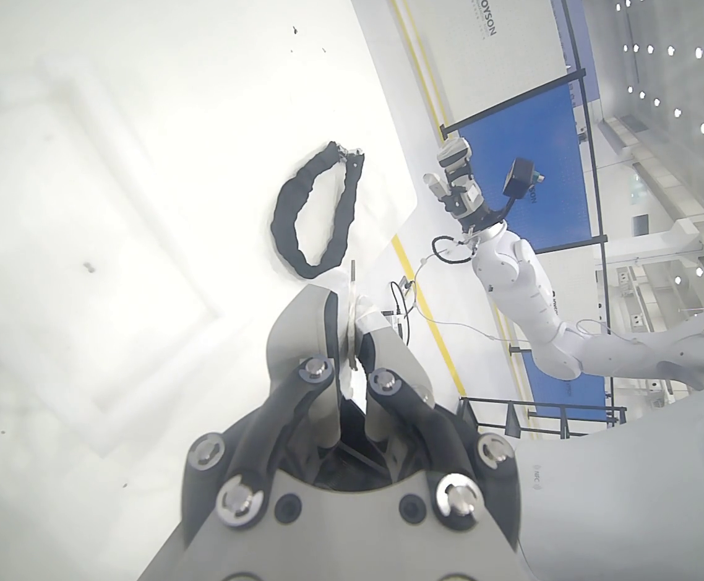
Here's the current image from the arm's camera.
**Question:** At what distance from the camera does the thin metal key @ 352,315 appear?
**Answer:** 12.3cm.

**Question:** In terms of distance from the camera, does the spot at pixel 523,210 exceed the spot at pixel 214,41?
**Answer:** Yes.

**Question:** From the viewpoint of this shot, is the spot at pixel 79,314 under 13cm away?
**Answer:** No.

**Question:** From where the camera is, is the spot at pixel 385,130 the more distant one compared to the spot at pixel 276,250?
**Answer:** Yes.

